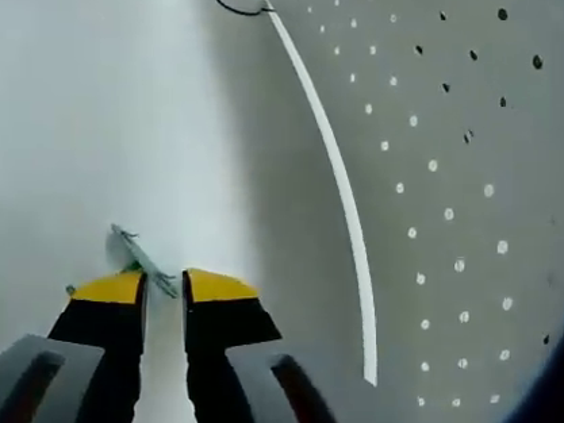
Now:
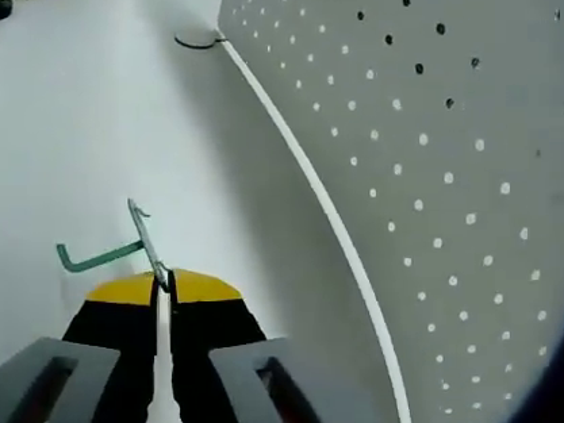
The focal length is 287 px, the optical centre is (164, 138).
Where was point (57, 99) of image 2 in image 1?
[76, 43]
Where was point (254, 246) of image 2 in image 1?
[265, 249]
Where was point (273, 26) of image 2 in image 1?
[333, 3]
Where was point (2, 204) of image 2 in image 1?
out of view
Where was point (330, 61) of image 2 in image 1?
[390, 56]
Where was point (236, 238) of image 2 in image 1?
[246, 236]
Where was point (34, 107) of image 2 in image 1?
[49, 49]
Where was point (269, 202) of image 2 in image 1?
[292, 200]
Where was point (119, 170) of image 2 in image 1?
[129, 133]
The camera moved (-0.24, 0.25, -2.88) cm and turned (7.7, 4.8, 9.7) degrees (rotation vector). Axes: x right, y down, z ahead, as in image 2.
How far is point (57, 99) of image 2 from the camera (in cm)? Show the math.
Match in image 1: (76, 43)
Lens distortion: too large to triangulate
Estimated depth ≈ 24.9 cm
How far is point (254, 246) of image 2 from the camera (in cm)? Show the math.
Match in image 1: (265, 249)
Lens distortion: too large to triangulate
Estimated depth ≈ 17.2 cm
